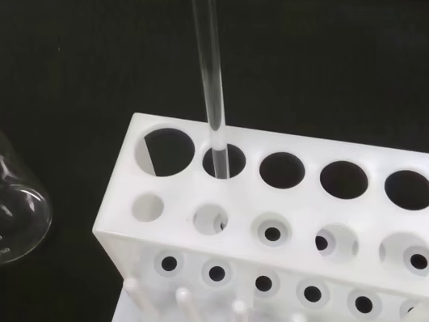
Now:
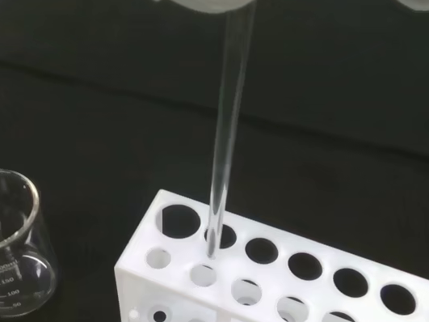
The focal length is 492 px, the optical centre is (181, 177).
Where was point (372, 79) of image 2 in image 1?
out of view
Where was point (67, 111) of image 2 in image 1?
[37, 6]
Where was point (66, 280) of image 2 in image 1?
[62, 213]
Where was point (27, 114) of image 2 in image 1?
out of view
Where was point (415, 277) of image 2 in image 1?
out of view
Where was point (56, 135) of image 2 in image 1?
[28, 38]
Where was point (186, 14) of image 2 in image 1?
out of view
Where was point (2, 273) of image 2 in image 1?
out of view
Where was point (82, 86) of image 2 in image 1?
out of view
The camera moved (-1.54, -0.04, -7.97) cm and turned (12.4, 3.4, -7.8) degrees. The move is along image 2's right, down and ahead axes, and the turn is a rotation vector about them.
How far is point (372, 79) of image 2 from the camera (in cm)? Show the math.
Same point in image 1: out of view, so can't triangulate
Depth by eye ≈ 58.8 cm
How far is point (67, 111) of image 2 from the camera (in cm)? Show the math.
Same point in image 1: (37, 6)
Lens distortion: small
Corrected for the turn = (37, 6) rotated by (-12.4, -3.4, 7.8) degrees = (30, 98)
Shift in x = 30 − 67 = -37 px
Pixels from centre = 30 − 181 = -151 px
Depth = (focal length × move right − pixels from centre × move ahead) / shift = (492 × (-1.54) − (-151) × (-7.97)) / (-37) = (-757.68 − 1203.47) / (-37) = -1961.15 / (-37) = 53.0 cm
